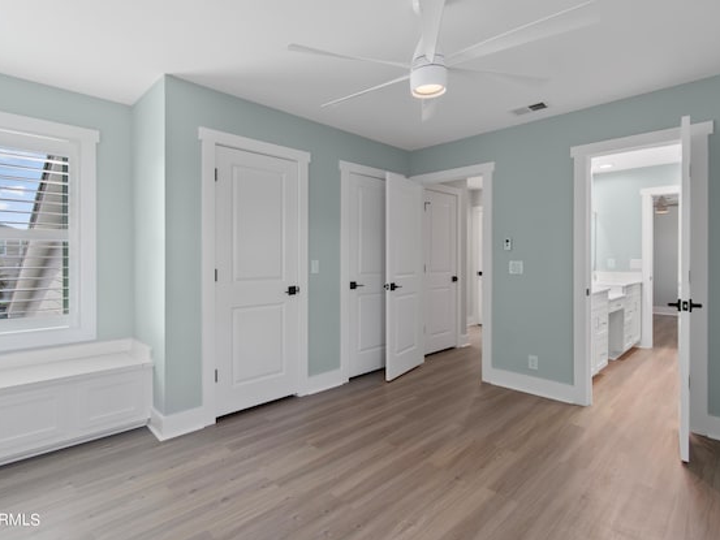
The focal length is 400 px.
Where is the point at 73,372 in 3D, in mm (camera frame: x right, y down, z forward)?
(-1954, 701, 2602)

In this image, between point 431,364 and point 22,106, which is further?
point 431,364

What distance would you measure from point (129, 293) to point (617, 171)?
21.1 feet

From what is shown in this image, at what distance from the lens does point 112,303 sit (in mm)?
3143

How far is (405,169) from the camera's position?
482cm

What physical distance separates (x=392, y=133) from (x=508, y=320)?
2236mm

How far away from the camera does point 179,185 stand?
2.79 metres

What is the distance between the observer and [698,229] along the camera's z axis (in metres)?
2.99

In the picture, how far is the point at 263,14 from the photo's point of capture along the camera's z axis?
6.87 feet

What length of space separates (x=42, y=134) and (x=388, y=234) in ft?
9.91

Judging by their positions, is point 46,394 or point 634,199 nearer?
point 46,394

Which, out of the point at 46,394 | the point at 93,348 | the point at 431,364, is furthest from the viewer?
the point at 431,364

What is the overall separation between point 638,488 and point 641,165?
478 centimetres

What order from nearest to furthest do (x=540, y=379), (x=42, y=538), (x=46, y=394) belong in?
(x=42, y=538), (x=46, y=394), (x=540, y=379)

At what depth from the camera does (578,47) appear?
2.50 m

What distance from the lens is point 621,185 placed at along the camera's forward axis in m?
5.83

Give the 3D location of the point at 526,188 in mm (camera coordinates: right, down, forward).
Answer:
(1575, -781, 3851)

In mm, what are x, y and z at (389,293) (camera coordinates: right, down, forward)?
(305, 246, 4180)

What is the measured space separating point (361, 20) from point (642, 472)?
121 inches

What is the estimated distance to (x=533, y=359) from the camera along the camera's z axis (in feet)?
12.6

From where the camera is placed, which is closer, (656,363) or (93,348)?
(93,348)

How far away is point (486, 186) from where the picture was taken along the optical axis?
412 centimetres

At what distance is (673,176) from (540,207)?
301cm
